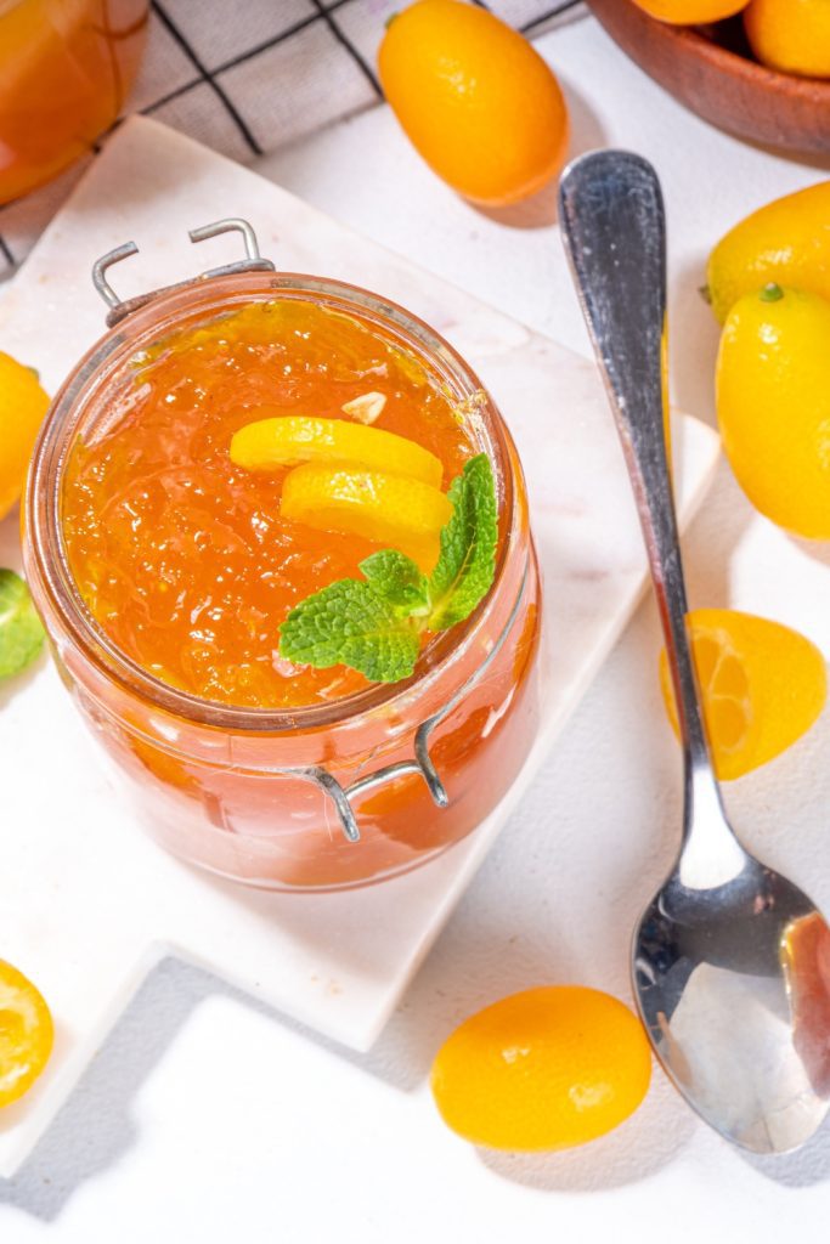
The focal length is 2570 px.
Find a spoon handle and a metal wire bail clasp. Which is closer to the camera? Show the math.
Spoon handle: at (638, 379), depth ≈ 41.6 cm
Metal wire bail clasp: at (193, 236), depth ≈ 37.7 cm
Comparison: 37.7 < 41.6
Closer to the camera: metal wire bail clasp
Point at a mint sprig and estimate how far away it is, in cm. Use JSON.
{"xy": [402, 593], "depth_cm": 34.0}
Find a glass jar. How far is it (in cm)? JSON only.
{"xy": [309, 755], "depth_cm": 34.5}
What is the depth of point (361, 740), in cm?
34.6
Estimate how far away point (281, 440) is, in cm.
34.6
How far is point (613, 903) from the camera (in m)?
0.420
